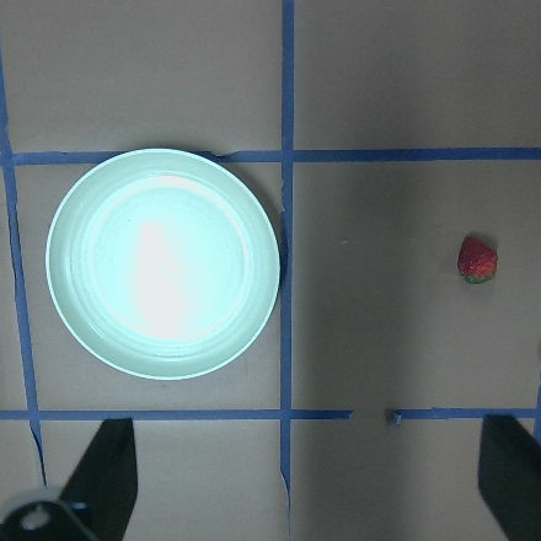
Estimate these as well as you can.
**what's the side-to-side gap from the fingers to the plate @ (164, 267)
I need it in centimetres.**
left by 10.7

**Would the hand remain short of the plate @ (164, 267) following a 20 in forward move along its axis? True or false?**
False.

